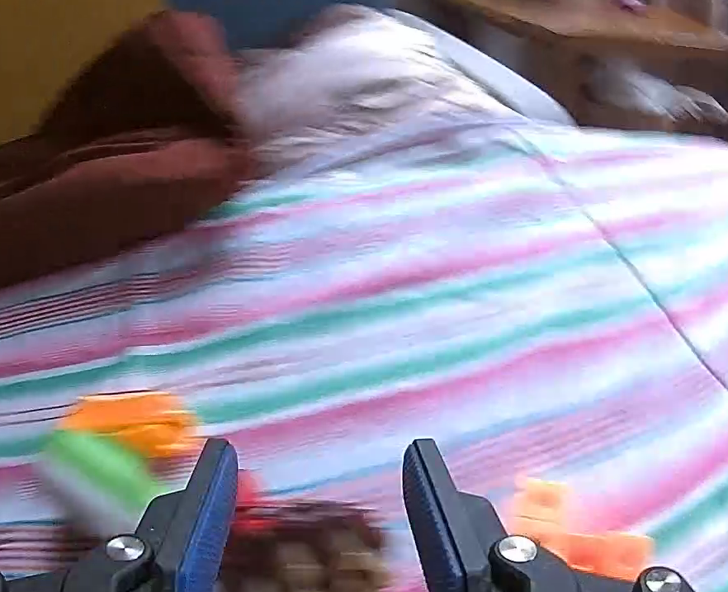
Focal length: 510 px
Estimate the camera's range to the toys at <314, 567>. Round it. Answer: 15 cm
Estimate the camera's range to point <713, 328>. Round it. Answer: 27 cm
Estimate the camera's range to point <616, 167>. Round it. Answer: 40 cm
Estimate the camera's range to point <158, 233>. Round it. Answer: 36 cm
